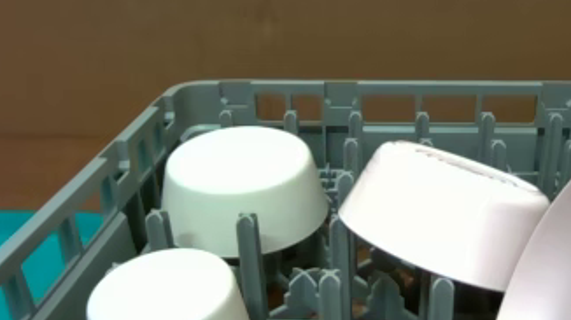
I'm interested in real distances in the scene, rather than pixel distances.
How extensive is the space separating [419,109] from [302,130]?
10.8 centimetres

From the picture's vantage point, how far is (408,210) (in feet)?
0.885

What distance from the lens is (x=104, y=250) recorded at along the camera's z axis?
14.80 inches

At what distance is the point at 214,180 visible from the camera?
1.200 ft

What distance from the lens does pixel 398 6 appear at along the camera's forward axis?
0.563 meters

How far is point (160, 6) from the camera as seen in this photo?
0.614m

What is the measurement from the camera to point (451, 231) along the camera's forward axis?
26.1cm

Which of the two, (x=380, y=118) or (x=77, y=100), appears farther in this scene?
(x=77, y=100)

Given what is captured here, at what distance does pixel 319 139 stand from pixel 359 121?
4.4cm

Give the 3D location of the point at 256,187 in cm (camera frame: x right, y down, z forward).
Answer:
(-1.7, 1.7, 35.8)

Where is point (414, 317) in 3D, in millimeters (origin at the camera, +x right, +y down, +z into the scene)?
(80, 97, 344)

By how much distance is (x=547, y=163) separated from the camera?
18.90 inches

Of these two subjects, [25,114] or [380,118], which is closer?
[380,118]

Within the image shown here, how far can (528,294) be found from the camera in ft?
0.759

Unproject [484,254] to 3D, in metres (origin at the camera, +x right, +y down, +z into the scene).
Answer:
(0.094, 0.045, 0.259)

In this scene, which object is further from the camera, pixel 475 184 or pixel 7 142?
pixel 7 142

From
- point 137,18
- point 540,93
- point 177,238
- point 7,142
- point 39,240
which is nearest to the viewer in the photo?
point 39,240

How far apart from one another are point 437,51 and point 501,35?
0.066 m

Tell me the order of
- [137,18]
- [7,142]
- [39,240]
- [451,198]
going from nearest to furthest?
[451,198]
[39,240]
[137,18]
[7,142]

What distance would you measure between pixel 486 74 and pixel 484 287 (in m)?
0.367

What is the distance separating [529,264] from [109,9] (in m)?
0.532

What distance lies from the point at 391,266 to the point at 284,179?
96mm

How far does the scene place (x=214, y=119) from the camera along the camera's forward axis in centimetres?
53.7
